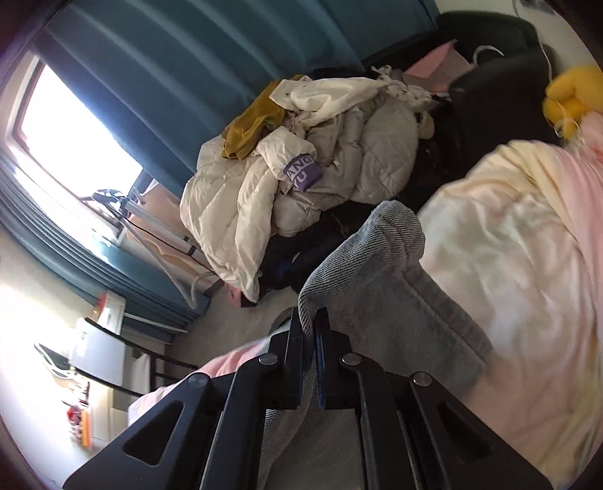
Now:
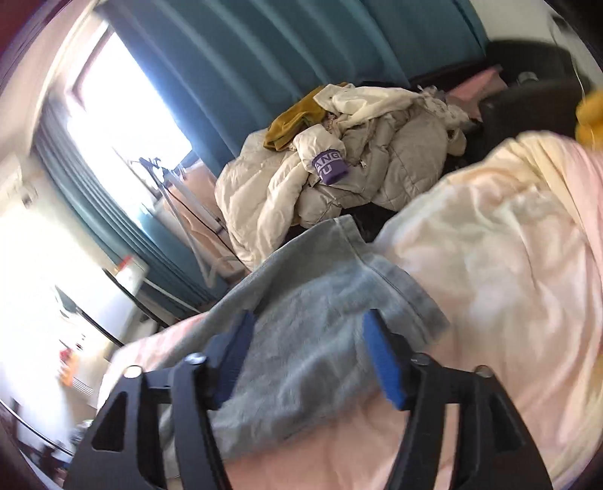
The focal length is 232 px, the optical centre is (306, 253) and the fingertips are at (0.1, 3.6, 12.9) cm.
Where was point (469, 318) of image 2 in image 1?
[493, 336]
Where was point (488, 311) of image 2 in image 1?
[507, 329]
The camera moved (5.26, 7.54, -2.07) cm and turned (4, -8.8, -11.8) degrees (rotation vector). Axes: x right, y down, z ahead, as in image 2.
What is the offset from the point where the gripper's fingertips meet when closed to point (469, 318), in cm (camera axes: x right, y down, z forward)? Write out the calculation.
Match in image 1: (493, 336)
Lens distortion: too large to triangulate
Estimated depth: about 14.8 cm
Right of the camera: about 13.1 cm
Down from the camera: about 5.2 cm
From the fingertips = (right, down, depth) - fingertips = (13.1, 5.2, 14.8) - (0.1, 3.6, 12.9) = (13.0, 1.6, 1.9) cm
Between the fingers? no
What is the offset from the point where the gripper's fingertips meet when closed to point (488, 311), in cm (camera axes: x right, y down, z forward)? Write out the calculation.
Match in image 1: (507, 329)
Lens distortion: too large to triangulate
Estimated depth: about 13.7 cm
Right of the camera: about 14.3 cm
Down from the camera: about 4.6 cm
From the fingertips = (right, down, depth) - fingertips = (14.3, 4.6, 13.7) - (0.1, 3.6, 12.9) = (14.2, 1.0, 0.8) cm
Between the fingers? no
